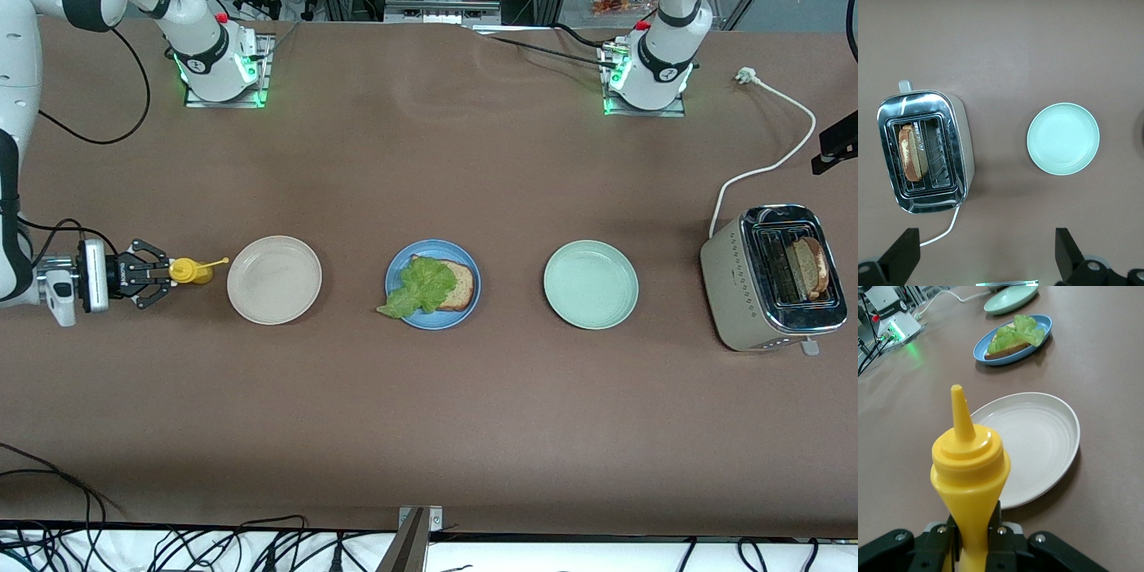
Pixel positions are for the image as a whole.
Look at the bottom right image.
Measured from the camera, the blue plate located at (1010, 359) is 49.4cm away.
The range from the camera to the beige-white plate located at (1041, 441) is 32.0cm.
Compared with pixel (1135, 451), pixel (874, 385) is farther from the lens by 51.5cm.
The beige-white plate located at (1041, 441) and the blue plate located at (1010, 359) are 24.3cm apart.
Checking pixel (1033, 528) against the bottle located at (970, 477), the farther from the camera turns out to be pixel (1033, 528).
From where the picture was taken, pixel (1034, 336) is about 45.6cm away.
